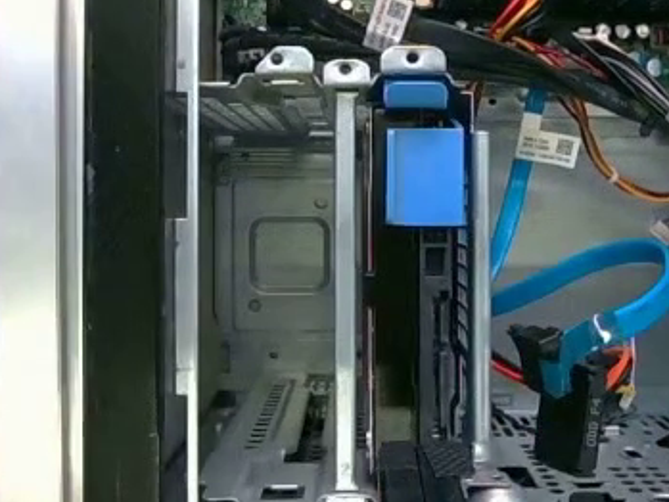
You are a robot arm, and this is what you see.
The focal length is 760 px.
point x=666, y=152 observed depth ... 0.350 meters
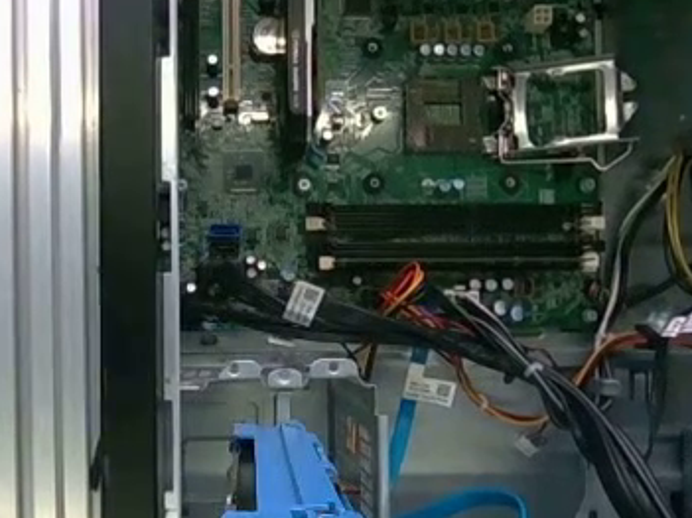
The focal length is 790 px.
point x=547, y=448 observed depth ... 0.455 meters
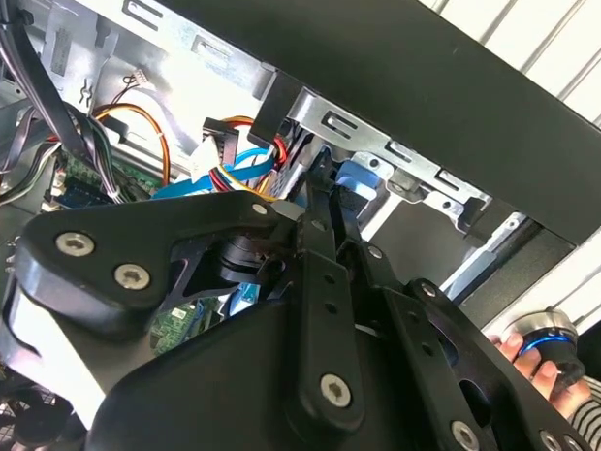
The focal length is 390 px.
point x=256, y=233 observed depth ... 0.110 meters
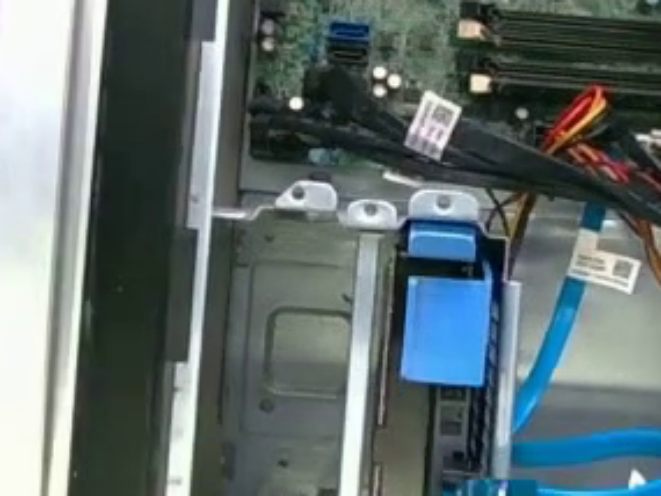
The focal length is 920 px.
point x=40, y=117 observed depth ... 0.401 meters
